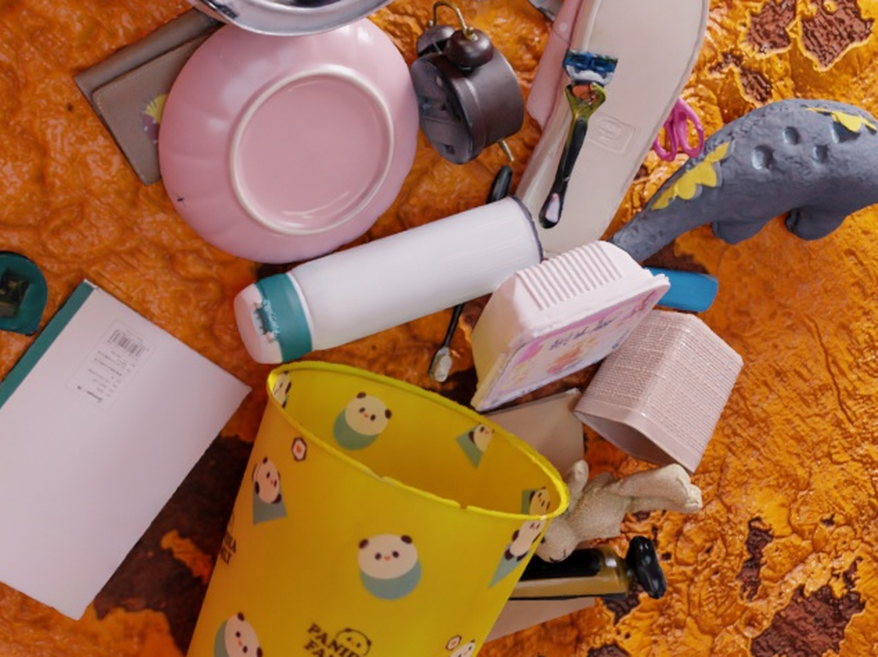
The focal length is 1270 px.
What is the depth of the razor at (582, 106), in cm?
96.0
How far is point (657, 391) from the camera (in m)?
1.025
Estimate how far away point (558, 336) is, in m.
0.948
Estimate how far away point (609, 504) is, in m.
1.020
